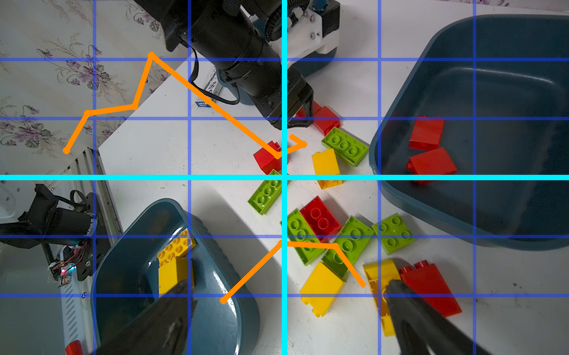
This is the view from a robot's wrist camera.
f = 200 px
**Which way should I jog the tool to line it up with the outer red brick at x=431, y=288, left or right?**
Right.

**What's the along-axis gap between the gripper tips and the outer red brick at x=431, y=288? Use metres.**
Around 0.055 m.

